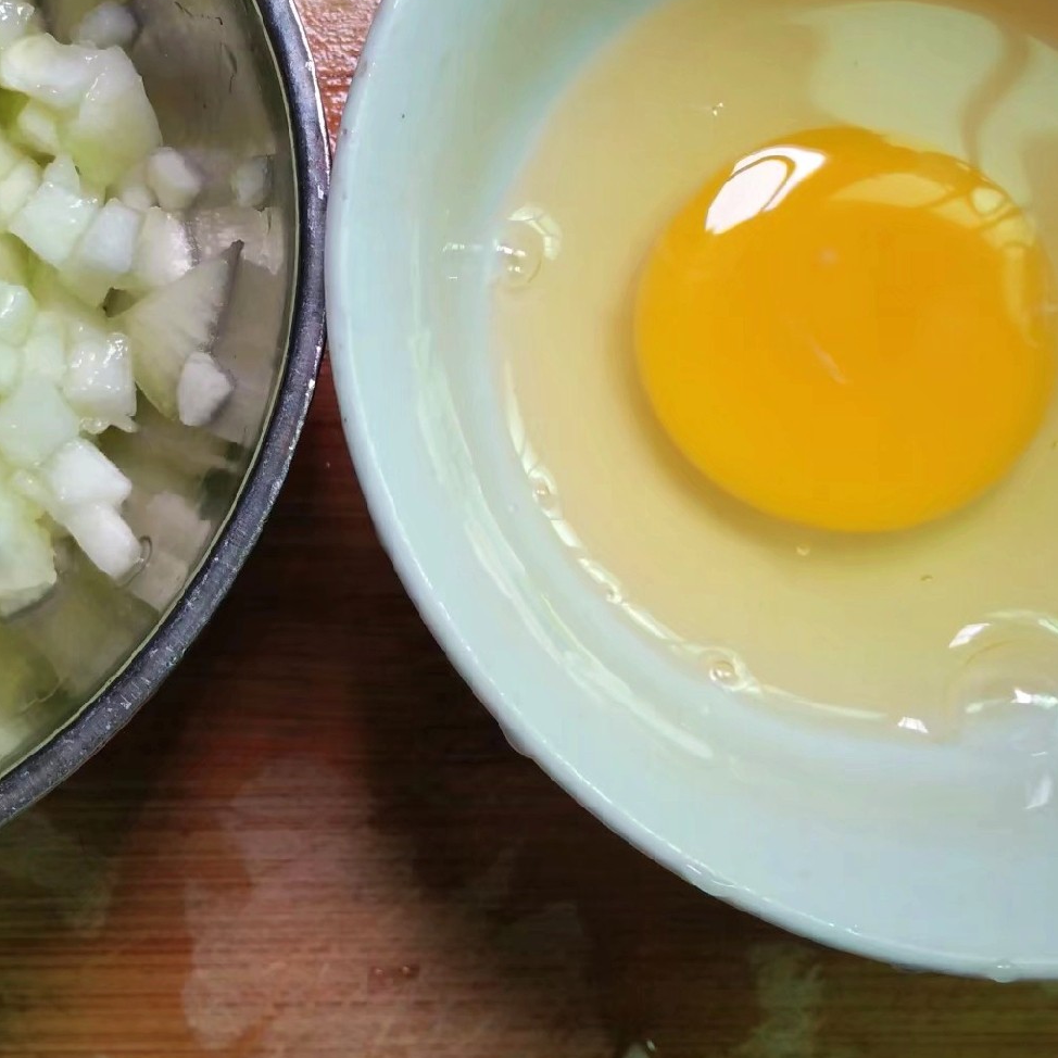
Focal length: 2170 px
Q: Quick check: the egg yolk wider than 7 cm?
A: nope
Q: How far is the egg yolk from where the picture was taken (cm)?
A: 20.5 cm
